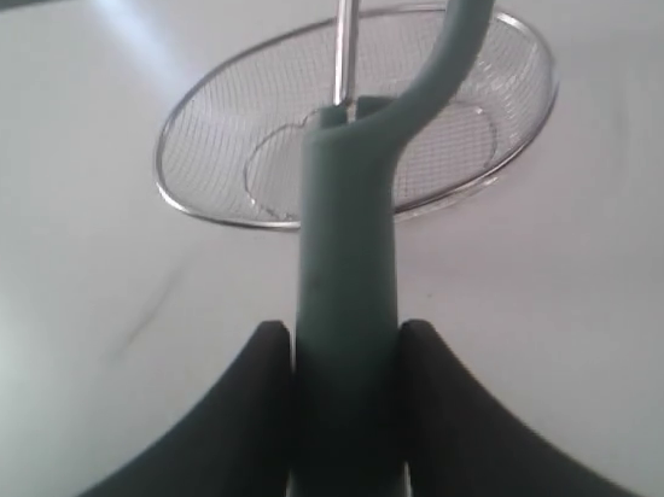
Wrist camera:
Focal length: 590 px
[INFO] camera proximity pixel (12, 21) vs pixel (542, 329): Pixel (542, 329)
